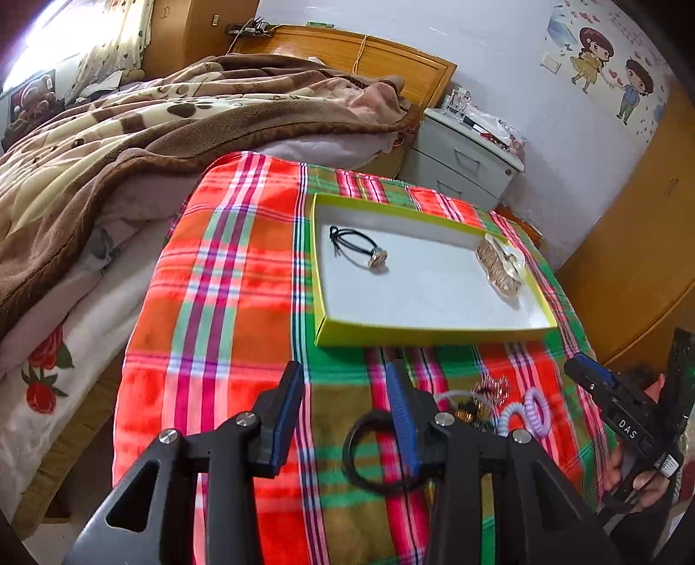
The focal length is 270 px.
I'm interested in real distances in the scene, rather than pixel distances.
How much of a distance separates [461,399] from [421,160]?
910mm

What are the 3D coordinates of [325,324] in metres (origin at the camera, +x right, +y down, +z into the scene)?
(-0.011, 0.016, 0.166)

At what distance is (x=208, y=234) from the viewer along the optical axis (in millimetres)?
216

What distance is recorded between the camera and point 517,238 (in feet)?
1.361

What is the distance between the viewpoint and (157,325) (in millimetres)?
155

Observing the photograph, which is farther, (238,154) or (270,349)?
(238,154)

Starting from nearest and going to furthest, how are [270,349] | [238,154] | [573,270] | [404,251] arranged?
[270,349], [404,251], [238,154], [573,270]

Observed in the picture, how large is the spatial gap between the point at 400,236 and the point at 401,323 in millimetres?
121

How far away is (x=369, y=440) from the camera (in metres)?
0.157

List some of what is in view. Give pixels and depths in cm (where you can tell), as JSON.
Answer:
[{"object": "shallow yellow-green tray", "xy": [329, 334], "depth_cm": 17.5}, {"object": "brown blanket", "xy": [130, 144]}, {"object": "black ring", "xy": [362, 456]}, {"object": "plaid cloth", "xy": [216, 304], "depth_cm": 18.2}, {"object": "round pendant", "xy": [376, 259], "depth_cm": 24.1}, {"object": "lilac spiral hair tie", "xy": [536, 411]}]

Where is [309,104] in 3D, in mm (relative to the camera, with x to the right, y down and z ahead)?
(-80, -449, 494)

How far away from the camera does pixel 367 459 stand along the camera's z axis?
0.486 ft

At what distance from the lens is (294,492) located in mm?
123

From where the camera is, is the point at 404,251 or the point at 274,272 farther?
the point at 404,251

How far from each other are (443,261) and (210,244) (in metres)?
0.245

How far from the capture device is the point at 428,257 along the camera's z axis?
28.6 cm

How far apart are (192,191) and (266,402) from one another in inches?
12.03

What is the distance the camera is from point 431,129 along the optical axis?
761 mm
